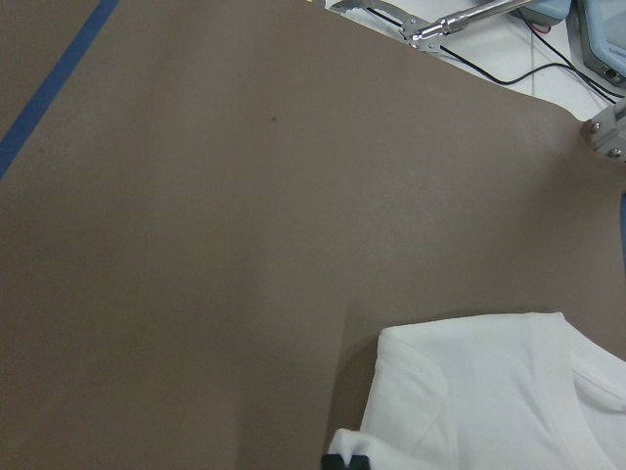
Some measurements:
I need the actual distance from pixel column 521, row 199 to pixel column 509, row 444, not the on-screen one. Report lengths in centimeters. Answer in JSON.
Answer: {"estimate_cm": 16.6}
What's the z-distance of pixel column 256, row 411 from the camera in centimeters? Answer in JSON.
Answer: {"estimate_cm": 21.4}
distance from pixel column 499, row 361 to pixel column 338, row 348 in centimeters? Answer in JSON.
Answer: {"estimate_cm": 9.9}
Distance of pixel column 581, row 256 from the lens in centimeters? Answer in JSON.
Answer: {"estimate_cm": 32.1}
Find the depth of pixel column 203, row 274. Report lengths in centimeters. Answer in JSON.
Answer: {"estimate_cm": 23.3}
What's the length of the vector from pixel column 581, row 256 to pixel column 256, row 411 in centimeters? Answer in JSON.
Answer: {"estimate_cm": 25.1}
